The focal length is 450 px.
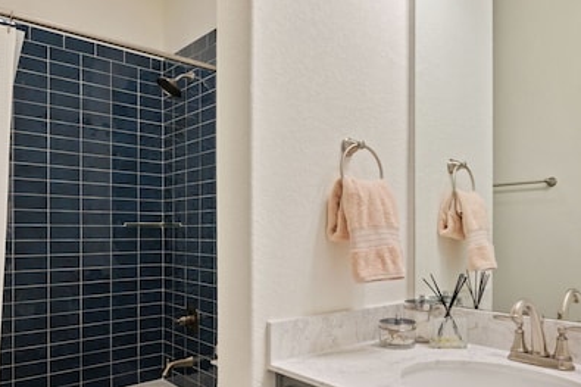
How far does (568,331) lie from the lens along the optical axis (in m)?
1.03

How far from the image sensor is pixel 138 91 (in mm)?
2540

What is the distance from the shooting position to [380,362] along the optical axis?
41.3 inches

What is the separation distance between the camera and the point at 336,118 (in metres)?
1.23

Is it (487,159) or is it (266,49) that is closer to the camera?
(266,49)

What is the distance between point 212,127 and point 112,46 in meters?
0.75

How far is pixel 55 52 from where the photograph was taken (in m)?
2.27

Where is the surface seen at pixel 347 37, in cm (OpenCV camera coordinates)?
(16, -43, 128)

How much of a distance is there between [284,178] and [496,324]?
719 millimetres

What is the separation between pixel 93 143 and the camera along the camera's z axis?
237 centimetres

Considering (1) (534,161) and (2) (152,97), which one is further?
(2) (152,97)

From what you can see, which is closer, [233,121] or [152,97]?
[233,121]

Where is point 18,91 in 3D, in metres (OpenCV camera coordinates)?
(-1.25, -0.46, 2.16)

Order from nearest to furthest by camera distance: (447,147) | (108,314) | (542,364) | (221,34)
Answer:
(542,364), (221,34), (447,147), (108,314)

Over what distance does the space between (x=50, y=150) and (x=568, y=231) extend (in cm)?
221

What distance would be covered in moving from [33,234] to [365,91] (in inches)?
68.3

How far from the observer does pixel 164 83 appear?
2.33 metres

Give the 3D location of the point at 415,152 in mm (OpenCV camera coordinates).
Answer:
(398, -127, 1408)

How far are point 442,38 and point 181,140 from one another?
1489 mm

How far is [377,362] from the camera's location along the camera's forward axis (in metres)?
1.05

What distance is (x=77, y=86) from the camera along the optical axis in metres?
2.33

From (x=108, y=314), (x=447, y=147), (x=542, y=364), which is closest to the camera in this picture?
(x=542, y=364)

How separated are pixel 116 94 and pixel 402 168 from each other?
1711 millimetres
